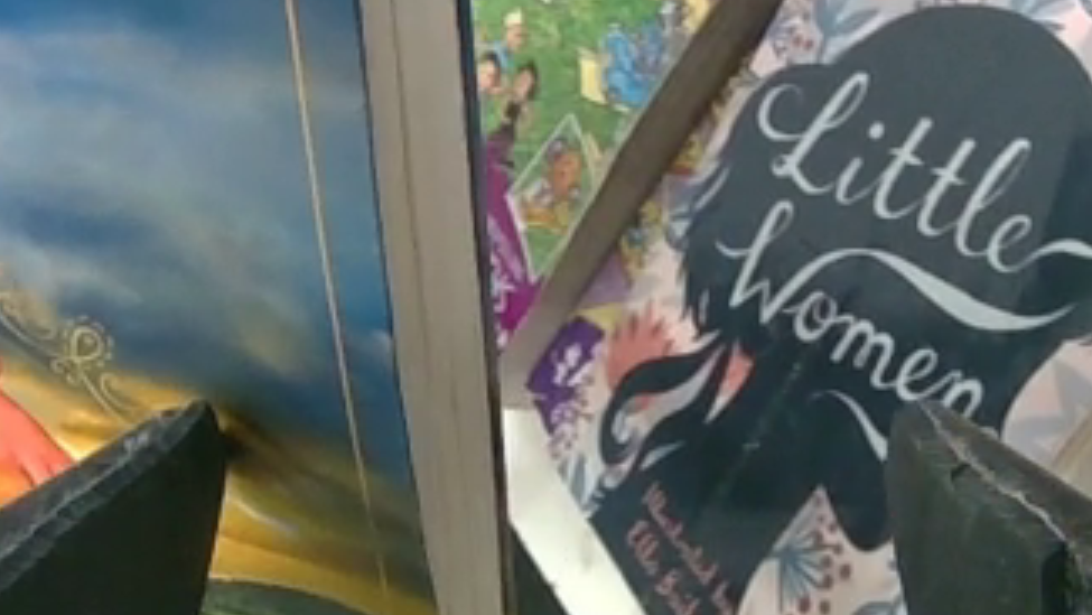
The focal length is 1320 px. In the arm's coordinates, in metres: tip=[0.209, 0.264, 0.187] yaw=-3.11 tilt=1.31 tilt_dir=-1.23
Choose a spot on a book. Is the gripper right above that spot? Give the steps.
Book: at (1076, 72)
Going straight down, the gripper lands at: (553, 431)
Offset right in the picture ≈ 0.007 m
Offset up in the picture ≈ 0.080 m
Picture right, in the arm's axes = (cos(yaw), sin(yaw)) = (cos(-3.11), sin(-3.11)) = (-1.000, -0.032)
Picture up, in the arm's axes = (-sin(yaw), cos(yaw)) = (0.032, -1.000)
Move = offset right × picture right + offset up × picture up = 0.007 × (-1.000, -0.032) + 0.080 × (0.032, -1.000) = (-0.004, -0.080) m
Goal = tip + move = (0.209, 0.264) + (-0.004, -0.080) = (0.205, 0.184) m
Distance to move = √((-0.004)² + (-0.080)²) = 0.080 m
Lined up (within 0.02 m)? 0.080 ≥ 0.02, so no
